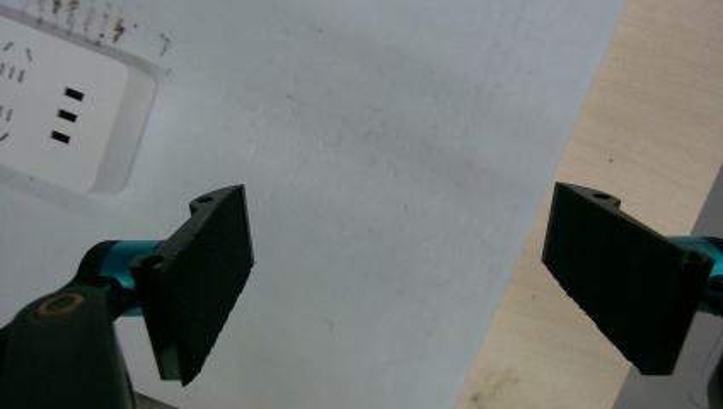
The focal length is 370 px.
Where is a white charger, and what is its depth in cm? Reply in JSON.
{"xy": [75, 97], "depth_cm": 22.6}
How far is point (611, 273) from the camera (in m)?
0.081
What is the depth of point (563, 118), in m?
0.245
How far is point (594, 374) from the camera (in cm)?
26.8
